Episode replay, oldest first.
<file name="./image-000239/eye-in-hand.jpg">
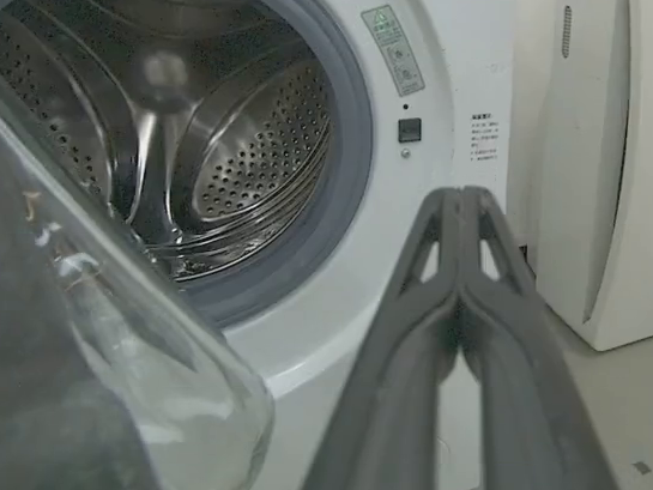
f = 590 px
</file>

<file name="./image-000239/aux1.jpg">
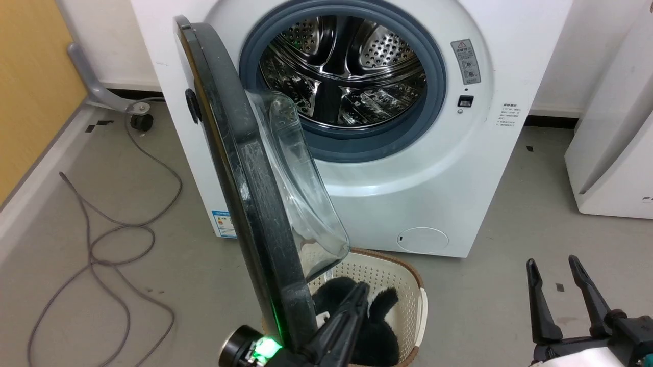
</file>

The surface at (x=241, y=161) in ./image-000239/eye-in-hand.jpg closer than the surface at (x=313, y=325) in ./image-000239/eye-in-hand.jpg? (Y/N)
N.
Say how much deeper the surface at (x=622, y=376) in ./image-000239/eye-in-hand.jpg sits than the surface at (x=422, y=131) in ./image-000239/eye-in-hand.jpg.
37.7 centimeters.
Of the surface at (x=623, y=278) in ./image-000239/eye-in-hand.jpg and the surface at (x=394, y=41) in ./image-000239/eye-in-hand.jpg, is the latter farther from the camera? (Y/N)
N.
